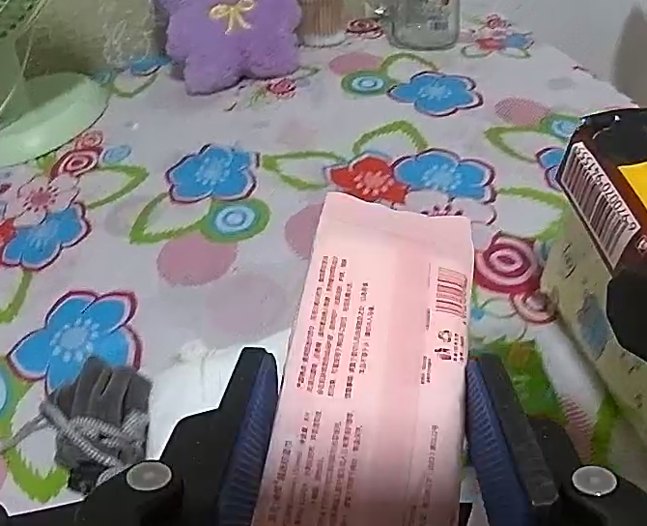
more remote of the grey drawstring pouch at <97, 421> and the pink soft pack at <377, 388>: grey drawstring pouch
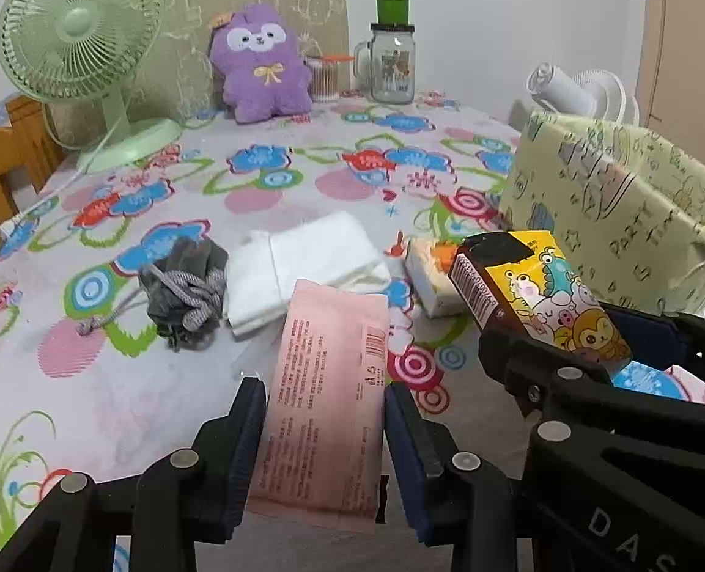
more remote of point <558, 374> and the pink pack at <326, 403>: pink pack at <326, 403>
